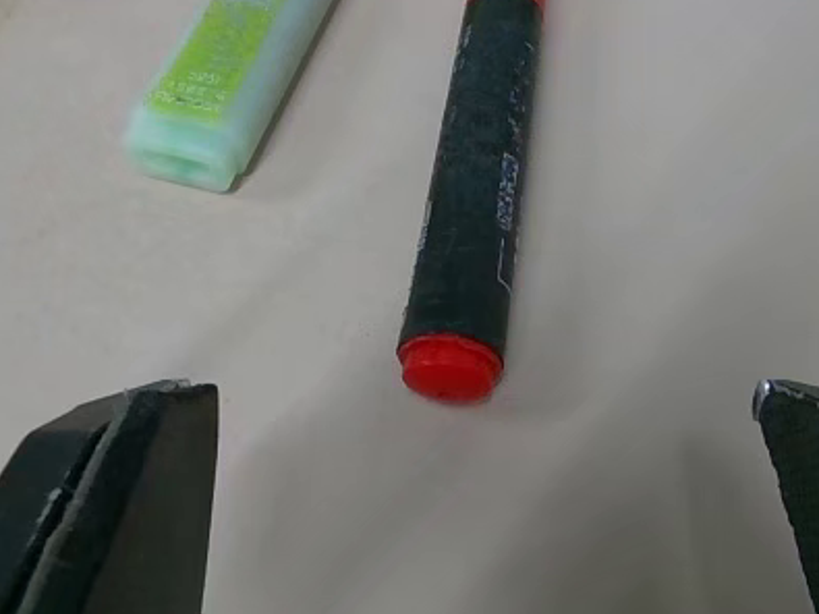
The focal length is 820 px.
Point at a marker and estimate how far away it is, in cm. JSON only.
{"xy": [477, 225], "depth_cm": 13.1}
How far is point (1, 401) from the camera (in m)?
0.135
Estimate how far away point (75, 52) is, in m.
0.176
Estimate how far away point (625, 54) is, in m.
0.172
